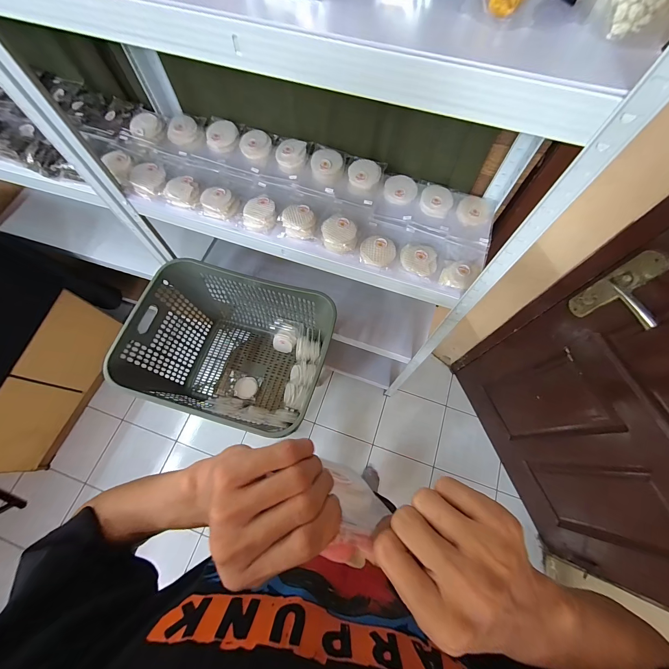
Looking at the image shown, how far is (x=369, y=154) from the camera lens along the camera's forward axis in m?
0.759

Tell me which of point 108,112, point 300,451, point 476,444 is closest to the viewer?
point 300,451

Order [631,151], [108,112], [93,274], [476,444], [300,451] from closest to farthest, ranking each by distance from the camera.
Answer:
1. [300,451]
2. [631,151]
3. [108,112]
4. [93,274]
5. [476,444]

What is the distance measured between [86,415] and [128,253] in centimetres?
90.3

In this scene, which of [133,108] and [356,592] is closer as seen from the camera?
[356,592]

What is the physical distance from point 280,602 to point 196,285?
0.981m

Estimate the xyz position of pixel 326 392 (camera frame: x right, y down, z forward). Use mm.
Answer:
(-41, 299, 1565)

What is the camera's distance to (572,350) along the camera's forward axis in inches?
35.94

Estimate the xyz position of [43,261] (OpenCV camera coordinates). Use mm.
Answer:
(-1098, -277, 1135)

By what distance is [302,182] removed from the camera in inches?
29.47

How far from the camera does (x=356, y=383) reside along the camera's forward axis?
62.04 inches

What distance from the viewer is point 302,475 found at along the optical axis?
0.645 ft

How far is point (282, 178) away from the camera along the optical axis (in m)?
0.754

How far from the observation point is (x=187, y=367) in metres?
1.135

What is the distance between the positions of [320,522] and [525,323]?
1.084 m

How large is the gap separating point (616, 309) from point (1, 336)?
1.891 meters

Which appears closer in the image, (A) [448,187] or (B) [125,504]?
(B) [125,504]

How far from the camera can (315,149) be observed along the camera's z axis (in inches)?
30.21

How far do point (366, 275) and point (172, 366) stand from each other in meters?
0.783

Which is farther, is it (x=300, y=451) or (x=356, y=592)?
(x=356, y=592)

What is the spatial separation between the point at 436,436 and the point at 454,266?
1105mm

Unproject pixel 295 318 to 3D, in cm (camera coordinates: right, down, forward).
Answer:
(-13.9, -5.9, 107.5)

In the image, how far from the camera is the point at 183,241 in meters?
1.231
